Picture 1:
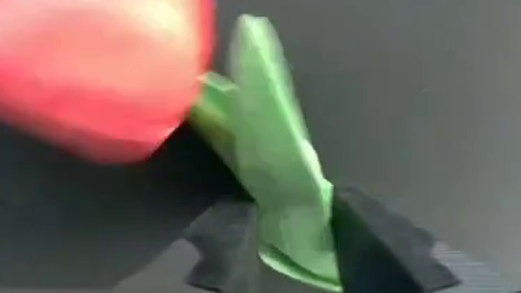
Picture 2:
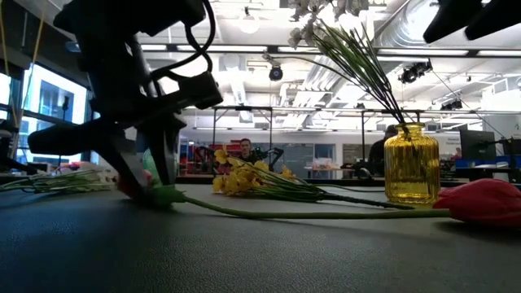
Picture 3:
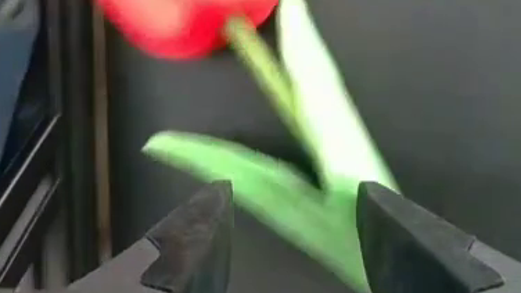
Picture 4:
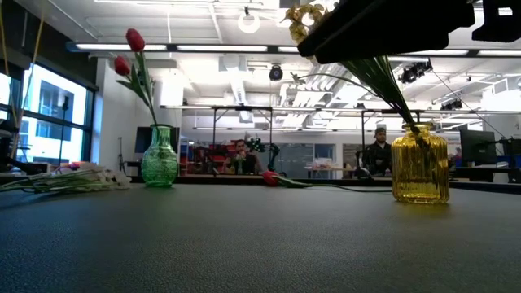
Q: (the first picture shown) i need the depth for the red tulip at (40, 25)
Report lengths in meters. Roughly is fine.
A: About 0.07 m.
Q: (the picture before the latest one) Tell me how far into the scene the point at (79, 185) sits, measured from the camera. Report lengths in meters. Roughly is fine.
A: About 0.14 m.
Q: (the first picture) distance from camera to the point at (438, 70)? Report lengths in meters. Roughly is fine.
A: About 0.12 m.
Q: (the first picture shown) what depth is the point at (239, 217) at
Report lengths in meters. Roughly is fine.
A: About 0.08 m.
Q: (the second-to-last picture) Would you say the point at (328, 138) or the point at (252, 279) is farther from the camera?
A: The point at (252, 279).
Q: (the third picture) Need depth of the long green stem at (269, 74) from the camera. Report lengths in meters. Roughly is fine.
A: About 0.12 m.
